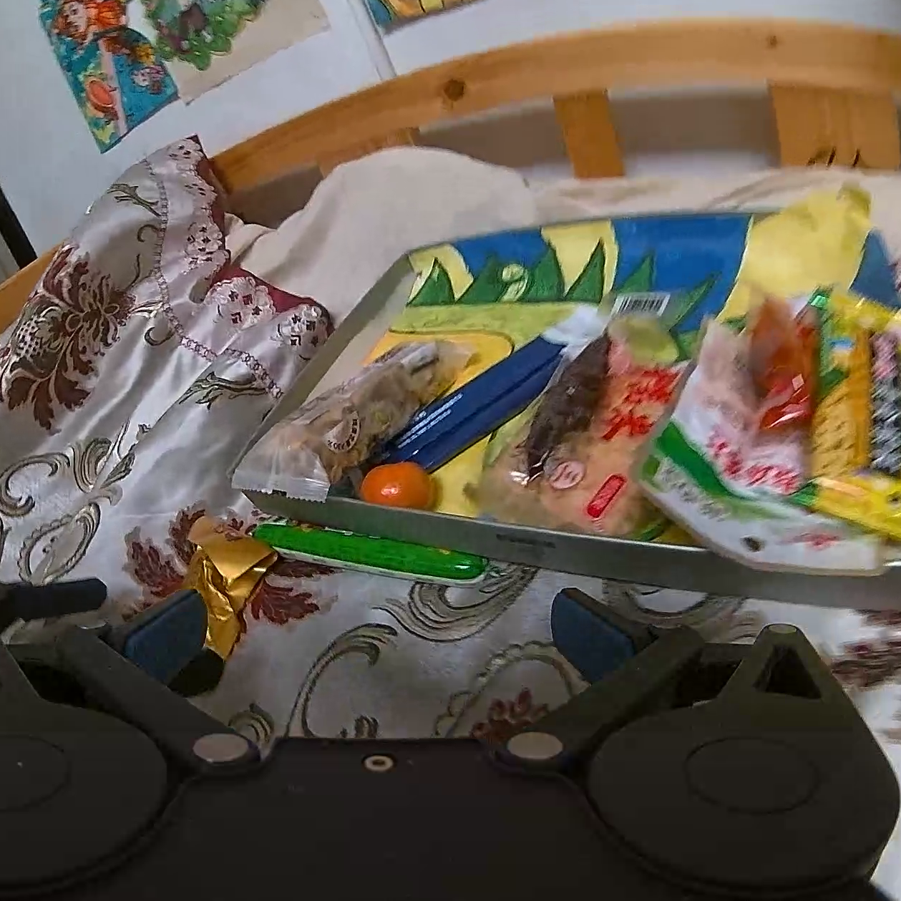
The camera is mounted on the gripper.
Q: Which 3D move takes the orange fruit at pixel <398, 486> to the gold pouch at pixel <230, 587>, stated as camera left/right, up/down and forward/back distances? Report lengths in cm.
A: left: 8.9 / down: 5.6 / forward: 3.6
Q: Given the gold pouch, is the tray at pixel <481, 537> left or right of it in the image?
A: right
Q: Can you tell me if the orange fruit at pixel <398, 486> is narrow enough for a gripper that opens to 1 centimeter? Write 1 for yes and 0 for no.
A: 0
